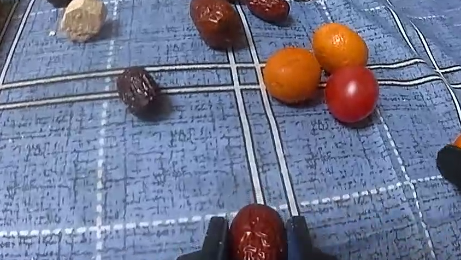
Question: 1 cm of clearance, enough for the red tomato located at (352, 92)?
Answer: no

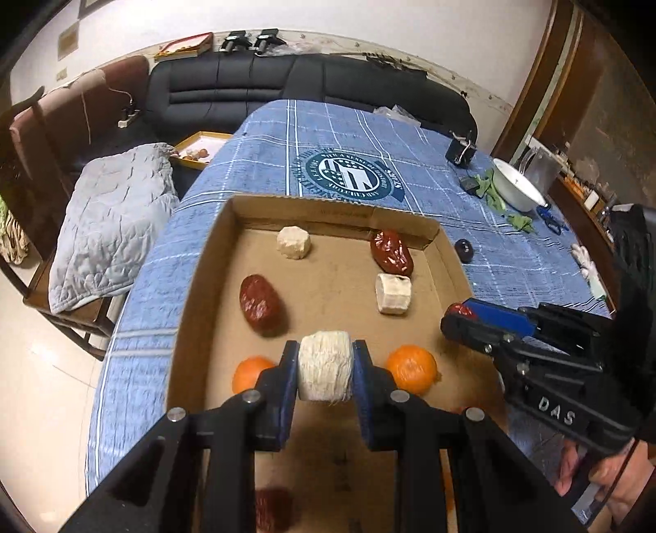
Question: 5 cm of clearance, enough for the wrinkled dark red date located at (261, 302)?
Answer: yes

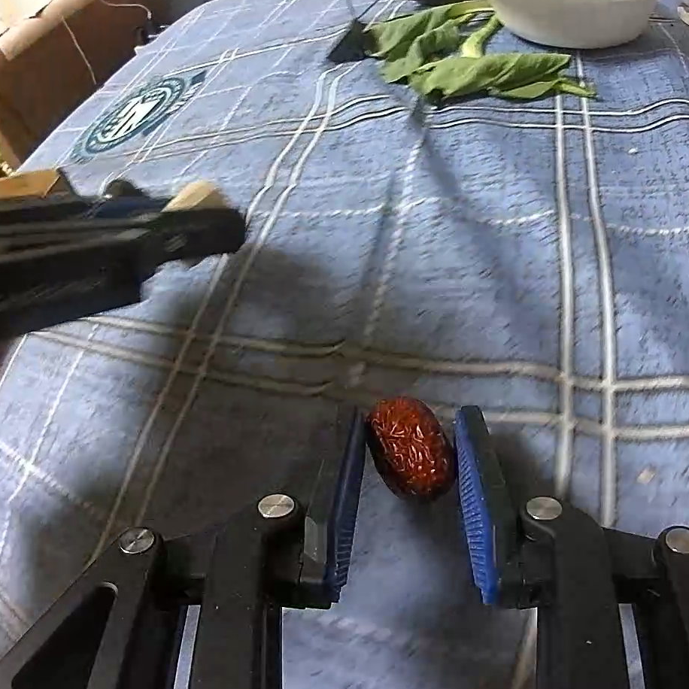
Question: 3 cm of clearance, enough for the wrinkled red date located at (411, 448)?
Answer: yes

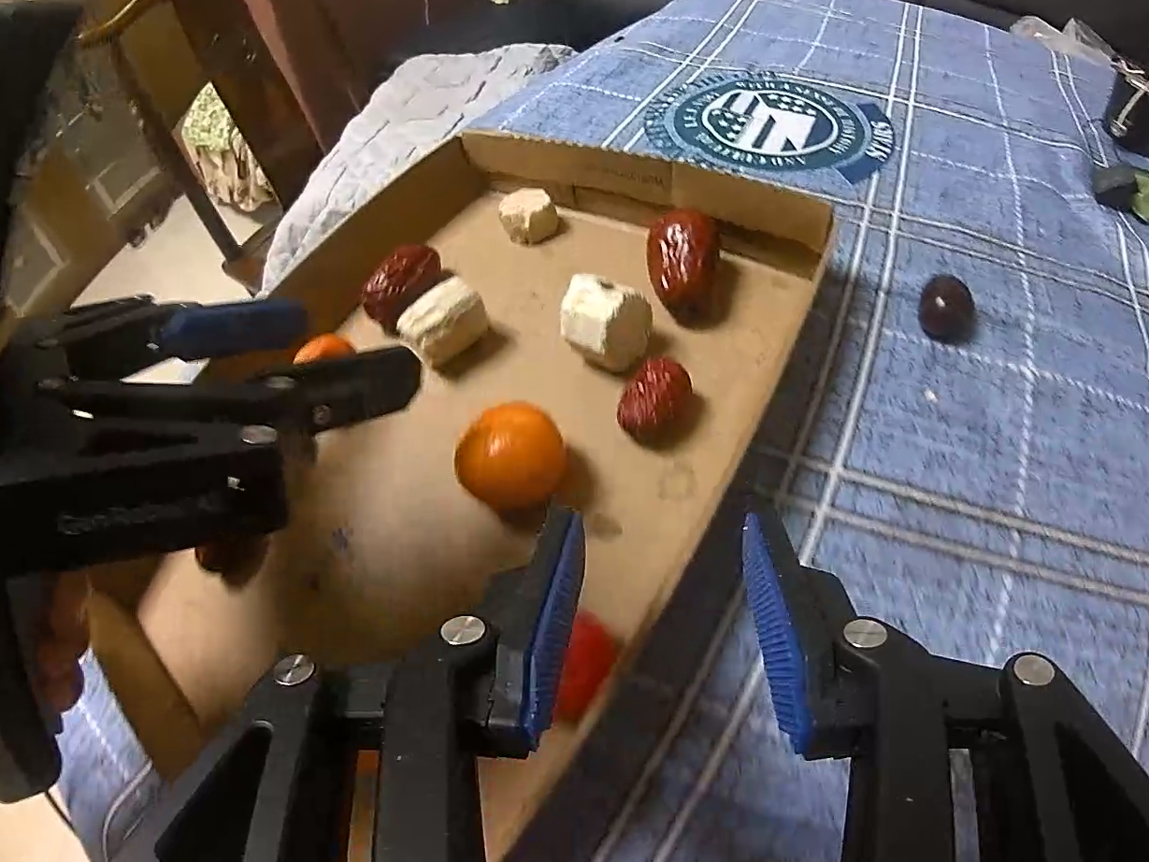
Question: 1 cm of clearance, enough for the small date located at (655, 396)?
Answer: no

